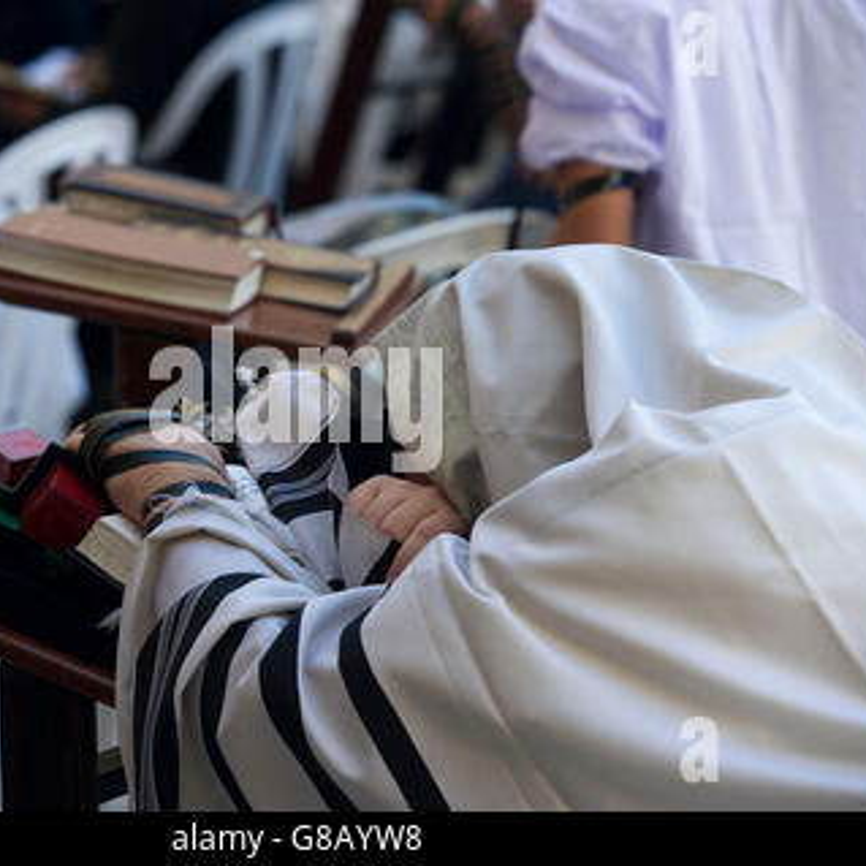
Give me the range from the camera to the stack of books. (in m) Roughly 2.79 m from the viewpoint.
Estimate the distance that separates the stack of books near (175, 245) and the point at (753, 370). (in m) approx 1.03 m
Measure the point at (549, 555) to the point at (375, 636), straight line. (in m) About 0.16 m apart.
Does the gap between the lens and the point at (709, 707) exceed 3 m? no
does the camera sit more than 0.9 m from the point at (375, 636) yes
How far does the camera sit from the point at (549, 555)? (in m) 1.83 m or so.
